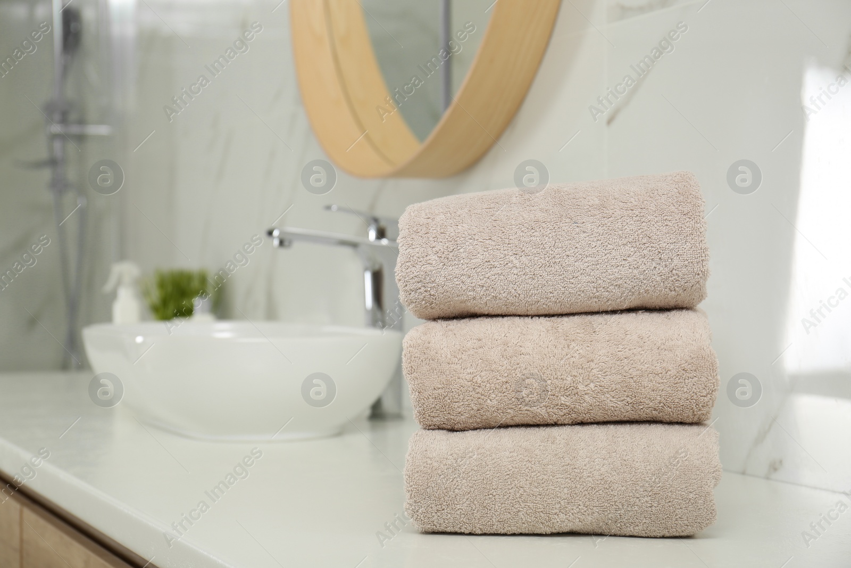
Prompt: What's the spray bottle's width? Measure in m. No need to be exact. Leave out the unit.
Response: 0.06

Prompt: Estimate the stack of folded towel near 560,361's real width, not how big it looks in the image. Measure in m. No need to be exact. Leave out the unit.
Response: 0.25

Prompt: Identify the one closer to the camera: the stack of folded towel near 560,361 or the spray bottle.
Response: stack of folded towel

